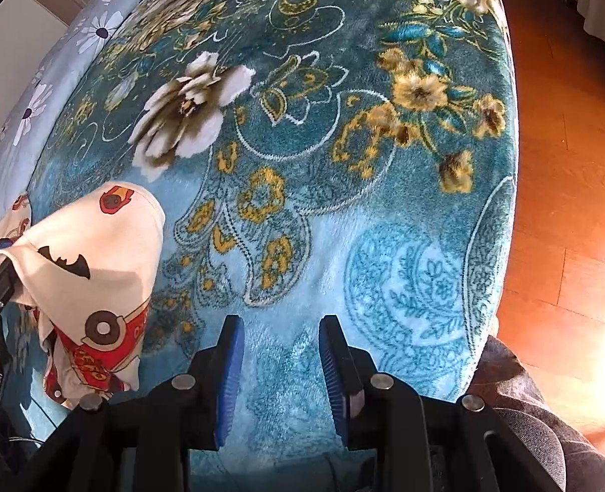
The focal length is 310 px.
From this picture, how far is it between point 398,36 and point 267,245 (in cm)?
20.2

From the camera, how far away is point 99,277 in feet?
0.492

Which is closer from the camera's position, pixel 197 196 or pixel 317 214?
pixel 317 214

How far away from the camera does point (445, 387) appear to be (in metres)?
0.144

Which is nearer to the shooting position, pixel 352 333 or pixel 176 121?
pixel 352 333

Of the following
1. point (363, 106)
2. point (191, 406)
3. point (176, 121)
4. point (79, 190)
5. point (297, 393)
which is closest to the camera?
point (191, 406)

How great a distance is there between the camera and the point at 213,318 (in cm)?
19.4

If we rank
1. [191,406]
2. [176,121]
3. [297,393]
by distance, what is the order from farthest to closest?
[176,121]
[297,393]
[191,406]

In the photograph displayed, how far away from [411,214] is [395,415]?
12.7 cm

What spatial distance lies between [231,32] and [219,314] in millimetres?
305

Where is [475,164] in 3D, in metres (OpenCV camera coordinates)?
(0.107, -0.049, 0.164)

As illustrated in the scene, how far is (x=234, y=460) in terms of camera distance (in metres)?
0.160

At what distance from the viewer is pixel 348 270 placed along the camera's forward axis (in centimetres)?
17.2

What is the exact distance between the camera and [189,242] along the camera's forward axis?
218 mm

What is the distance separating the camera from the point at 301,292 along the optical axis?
178mm

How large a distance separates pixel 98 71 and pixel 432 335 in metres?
0.682

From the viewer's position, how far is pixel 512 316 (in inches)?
18.96

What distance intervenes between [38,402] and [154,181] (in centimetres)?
36.6

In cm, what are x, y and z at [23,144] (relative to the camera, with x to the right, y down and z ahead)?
(-59.4, -22.1, 43.3)

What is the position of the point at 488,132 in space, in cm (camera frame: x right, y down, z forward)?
(12.3, -7.3, 16.5)

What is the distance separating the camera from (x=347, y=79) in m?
0.210

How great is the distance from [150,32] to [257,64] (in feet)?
1.109

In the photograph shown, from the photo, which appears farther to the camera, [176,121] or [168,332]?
[176,121]
